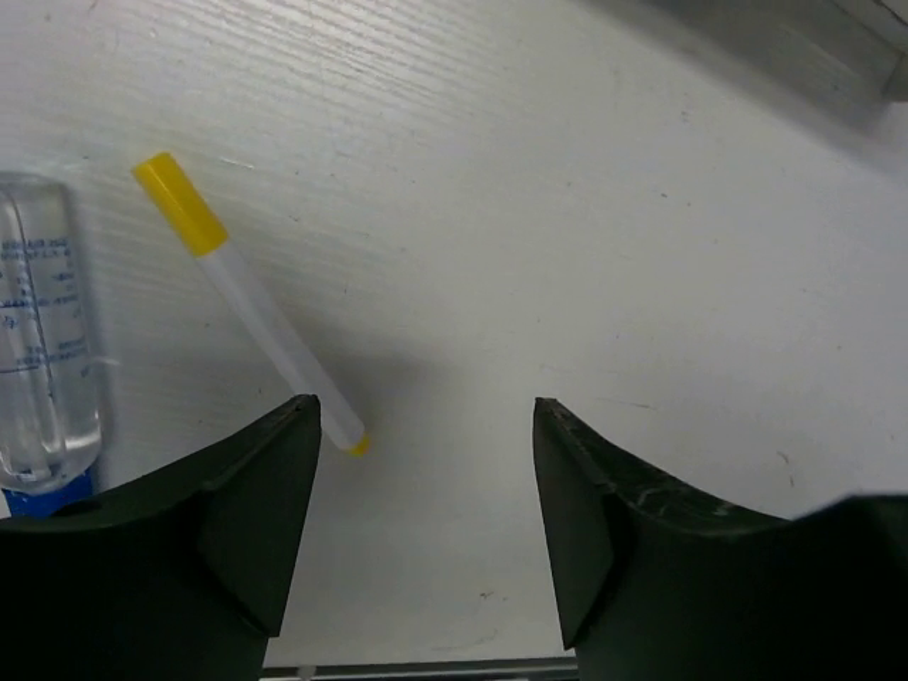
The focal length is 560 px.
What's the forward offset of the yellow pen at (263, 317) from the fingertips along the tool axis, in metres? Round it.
~0.05 metres.
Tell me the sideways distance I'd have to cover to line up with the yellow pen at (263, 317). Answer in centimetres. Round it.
6 centimetres to the left.
